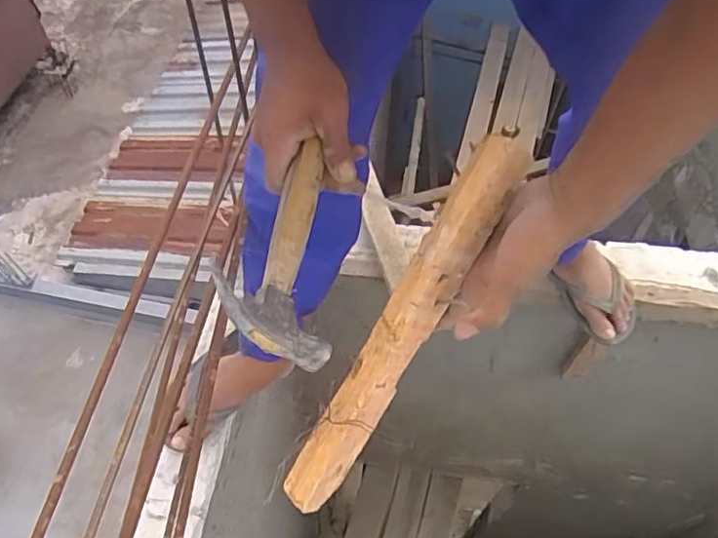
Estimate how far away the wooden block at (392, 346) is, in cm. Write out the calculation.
Edges: (516, 136), (296, 506)
Actual size ≈ 36.1 cm
Size in the image = √((516 − 296)² + (506 − 136)²) = 430 px
Focal length ≈ 590 px
Distance = focal length × actual size / size in the image = 590 × 36.1 / 430 = 49.5 cm
